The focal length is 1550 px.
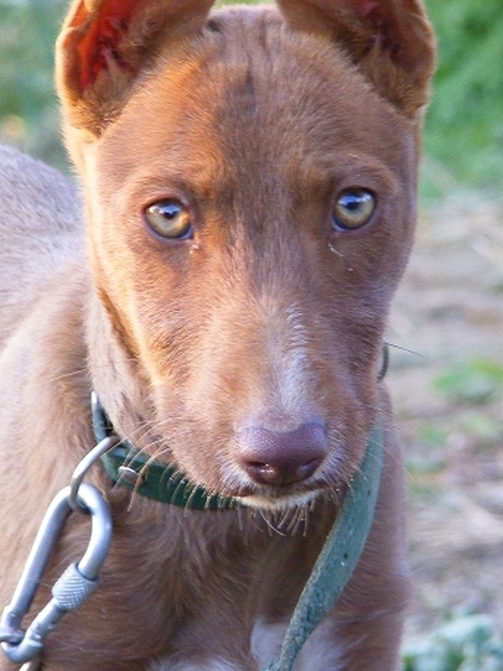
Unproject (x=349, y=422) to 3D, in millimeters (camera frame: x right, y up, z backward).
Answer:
(150, -134, -2369)

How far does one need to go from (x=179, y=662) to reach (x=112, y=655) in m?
0.13

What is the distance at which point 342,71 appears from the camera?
8.66 feet

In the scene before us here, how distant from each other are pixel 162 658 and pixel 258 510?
0.31 meters

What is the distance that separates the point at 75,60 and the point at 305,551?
0.98 m

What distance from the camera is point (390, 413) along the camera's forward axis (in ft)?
9.98

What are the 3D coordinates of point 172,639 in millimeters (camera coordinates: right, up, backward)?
(-140, -539, -2748)

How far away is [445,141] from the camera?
9.09 meters

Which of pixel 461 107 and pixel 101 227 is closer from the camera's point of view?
pixel 101 227

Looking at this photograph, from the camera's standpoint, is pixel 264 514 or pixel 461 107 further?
pixel 461 107

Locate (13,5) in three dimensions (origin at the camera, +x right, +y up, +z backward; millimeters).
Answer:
(-1239, 1725, -8067)

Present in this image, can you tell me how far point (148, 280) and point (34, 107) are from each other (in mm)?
6402

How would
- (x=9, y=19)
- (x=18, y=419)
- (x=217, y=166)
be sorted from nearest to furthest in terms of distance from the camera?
1. (x=217, y=166)
2. (x=18, y=419)
3. (x=9, y=19)

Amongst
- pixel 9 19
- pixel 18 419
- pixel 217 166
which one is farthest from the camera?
pixel 9 19

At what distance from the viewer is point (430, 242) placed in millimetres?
7806

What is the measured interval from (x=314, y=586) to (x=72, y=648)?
0.44 metres

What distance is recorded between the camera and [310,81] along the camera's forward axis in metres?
2.55

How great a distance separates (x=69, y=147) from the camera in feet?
9.18

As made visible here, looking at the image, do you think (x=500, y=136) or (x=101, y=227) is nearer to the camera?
(x=101, y=227)

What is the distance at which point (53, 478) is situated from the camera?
2.77 meters

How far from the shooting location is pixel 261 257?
7.85ft

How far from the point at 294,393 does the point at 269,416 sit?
0.05 metres

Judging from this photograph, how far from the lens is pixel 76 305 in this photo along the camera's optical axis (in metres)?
3.00
